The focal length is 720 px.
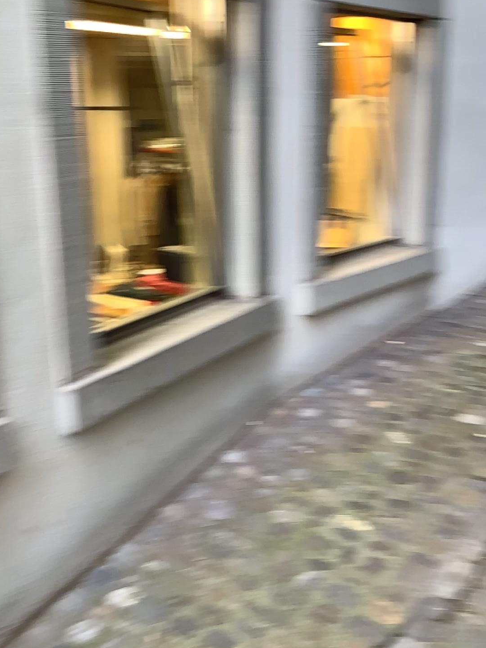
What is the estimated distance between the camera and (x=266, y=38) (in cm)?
282

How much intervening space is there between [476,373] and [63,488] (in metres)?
1.97

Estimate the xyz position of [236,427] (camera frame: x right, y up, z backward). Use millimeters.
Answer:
(-29, -420, -2963)

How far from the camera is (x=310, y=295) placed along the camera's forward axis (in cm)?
338

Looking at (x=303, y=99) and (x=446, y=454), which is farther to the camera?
(x=303, y=99)

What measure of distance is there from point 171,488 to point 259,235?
111 centimetres

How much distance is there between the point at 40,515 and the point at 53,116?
112 centimetres

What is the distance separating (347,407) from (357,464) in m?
0.45

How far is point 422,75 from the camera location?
3.87 meters

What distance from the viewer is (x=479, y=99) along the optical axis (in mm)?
4473

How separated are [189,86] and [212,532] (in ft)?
5.26

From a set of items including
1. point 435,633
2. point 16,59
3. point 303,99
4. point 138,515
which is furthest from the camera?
point 303,99

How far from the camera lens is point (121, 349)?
7.68 ft

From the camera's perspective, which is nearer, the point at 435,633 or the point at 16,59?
the point at 16,59

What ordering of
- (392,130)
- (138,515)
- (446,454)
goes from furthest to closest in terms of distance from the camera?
(392,130), (446,454), (138,515)

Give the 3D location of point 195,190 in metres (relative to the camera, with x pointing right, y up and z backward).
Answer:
(-0.18, 0.52, -2.77)

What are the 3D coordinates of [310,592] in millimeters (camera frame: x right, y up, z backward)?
(188, -752, -2070)

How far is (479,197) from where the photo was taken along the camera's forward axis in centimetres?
465

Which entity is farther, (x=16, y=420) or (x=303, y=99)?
(x=303, y=99)

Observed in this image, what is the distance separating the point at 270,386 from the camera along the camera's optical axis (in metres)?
3.22

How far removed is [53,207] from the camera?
194cm

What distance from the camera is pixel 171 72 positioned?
2734mm

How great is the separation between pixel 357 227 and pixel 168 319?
1731 millimetres
